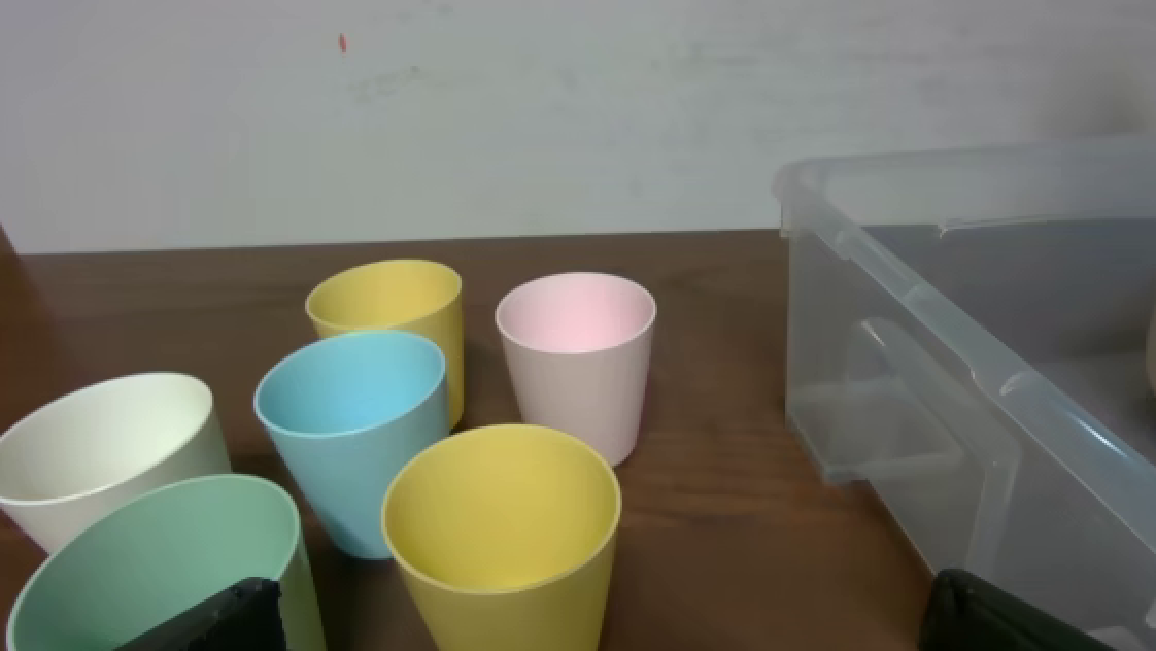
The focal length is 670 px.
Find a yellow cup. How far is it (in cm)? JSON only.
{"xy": [505, 497], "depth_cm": 25.2}
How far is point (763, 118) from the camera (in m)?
0.536
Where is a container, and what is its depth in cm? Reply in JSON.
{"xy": [981, 256], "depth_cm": 35.2}
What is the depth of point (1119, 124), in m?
0.537
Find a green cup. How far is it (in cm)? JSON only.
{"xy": [207, 532], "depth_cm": 23.2}
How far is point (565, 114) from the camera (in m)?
0.534
